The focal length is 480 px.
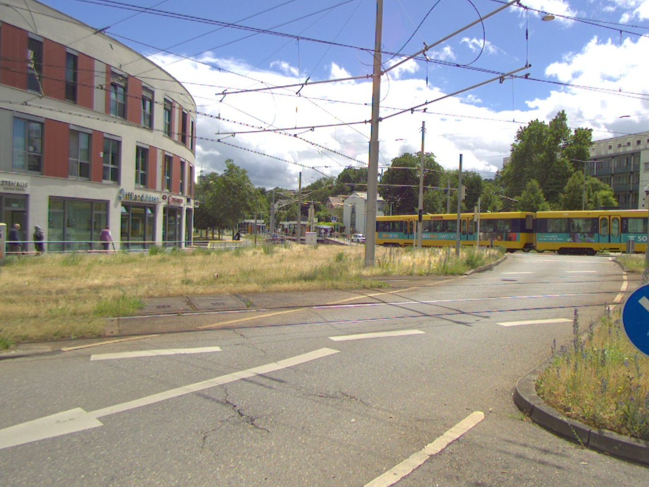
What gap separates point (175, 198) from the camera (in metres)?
38.6

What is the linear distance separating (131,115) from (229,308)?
2669cm

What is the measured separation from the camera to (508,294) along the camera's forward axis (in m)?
10.9

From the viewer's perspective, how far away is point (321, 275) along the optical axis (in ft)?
45.7

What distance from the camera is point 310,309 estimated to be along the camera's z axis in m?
8.58

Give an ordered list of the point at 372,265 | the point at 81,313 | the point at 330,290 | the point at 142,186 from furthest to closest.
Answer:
the point at 142,186, the point at 372,265, the point at 330,290, the point at 81,313

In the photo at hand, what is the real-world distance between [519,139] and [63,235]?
232 ft

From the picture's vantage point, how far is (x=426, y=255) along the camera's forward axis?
18.3 metres

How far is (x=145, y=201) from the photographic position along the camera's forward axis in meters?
33.7

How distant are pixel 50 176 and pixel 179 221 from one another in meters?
15.3

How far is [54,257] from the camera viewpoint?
1826 cm

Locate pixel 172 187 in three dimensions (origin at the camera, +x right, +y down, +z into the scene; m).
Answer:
(-12.03, -4.26, 37.82)

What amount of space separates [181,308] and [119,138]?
2526 centimetres

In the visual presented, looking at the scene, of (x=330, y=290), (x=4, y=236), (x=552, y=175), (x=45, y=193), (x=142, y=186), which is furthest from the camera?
(x=552, y=175)

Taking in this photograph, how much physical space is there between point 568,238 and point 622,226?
12.5 ft

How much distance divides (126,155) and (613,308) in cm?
3153

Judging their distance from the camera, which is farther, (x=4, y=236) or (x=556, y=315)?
(x=4, y=236)

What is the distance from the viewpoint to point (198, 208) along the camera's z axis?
5300 cm

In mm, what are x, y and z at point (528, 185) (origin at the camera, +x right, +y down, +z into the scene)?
(27978, -7666, 65897)

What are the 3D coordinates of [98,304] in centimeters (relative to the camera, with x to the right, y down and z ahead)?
(-396, 102, 845)

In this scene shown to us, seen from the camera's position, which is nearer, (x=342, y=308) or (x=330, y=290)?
(x=342, y=308)

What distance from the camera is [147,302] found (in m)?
9.06

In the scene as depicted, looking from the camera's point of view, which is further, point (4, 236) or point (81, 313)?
point (4, 236)
